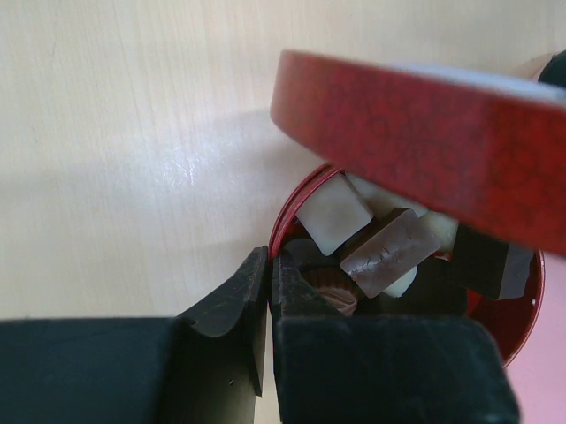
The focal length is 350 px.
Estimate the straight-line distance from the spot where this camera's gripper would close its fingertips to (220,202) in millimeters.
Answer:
38

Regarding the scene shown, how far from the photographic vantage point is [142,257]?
0.170m

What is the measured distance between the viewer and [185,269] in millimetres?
171

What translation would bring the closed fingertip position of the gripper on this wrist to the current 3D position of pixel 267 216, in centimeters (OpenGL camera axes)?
(-0.3, 1.6, -1.7)

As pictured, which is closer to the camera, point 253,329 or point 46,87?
point 253,329

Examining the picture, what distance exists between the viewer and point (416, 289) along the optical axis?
14.4 centimetres

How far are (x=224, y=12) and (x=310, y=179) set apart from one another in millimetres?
86

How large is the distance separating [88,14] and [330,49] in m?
0.110

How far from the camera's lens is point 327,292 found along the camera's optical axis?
5.07 inches

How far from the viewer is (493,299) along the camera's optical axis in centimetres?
12.5

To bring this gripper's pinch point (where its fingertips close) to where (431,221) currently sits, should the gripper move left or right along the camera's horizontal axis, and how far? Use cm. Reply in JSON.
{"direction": "right", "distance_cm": 6.4}

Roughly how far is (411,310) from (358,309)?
0.95 inches

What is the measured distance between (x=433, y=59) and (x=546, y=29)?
5.1cm

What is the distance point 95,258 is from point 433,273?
0.521 ft

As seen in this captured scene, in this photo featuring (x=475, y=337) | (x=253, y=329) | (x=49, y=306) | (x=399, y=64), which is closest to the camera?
(x=475, y=337)

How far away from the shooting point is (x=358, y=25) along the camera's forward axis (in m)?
0.154

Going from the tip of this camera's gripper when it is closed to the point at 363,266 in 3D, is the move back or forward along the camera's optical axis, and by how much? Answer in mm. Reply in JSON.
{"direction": "back", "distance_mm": 22}

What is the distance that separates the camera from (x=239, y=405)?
0.235 ft

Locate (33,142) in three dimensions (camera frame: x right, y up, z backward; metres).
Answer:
(-0.120, 0.035, -0.162)

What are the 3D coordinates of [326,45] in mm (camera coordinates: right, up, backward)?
(19, 77, -155)

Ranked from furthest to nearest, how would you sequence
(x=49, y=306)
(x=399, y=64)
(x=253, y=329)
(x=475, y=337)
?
1. (x=49, y=306)
2. (x=399, y=64)
3. (x=253, y=329)
4. (x=475, y=337)

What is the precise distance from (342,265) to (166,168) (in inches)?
3.74

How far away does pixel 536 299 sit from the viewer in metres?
0.135

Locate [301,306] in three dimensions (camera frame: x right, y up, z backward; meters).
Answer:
(0.004, -0.022, -0.084)

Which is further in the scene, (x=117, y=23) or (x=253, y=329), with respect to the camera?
(x=117, y=23)

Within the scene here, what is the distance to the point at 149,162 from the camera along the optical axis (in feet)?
0.537

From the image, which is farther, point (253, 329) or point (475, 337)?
point (253, 329)
